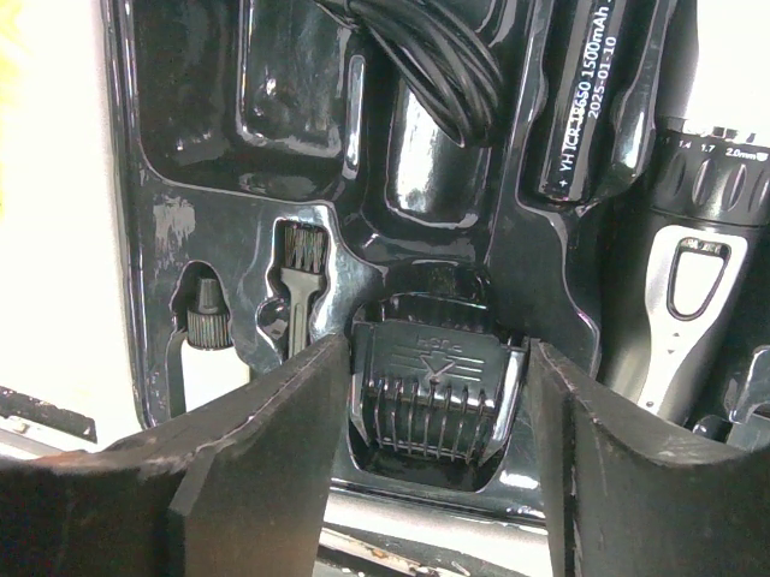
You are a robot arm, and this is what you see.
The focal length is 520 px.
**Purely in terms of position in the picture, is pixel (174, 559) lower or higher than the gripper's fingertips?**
Lower.

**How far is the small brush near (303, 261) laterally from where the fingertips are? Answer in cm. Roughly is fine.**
4 cm to the left.

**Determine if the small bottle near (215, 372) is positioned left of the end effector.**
Yep.

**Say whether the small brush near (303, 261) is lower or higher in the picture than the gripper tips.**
Higher.

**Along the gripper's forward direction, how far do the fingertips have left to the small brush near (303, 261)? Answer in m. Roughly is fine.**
0.02 m.

